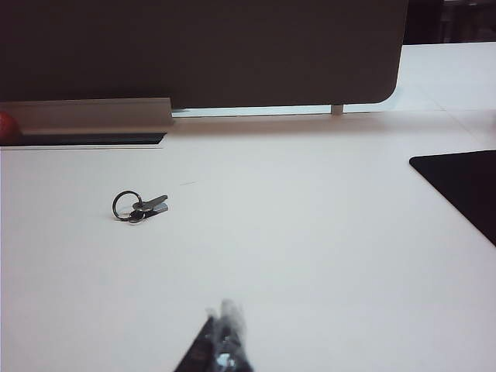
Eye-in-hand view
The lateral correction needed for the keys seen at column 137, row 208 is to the left.
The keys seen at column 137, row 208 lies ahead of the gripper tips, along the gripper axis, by twenty-eight centimetres.
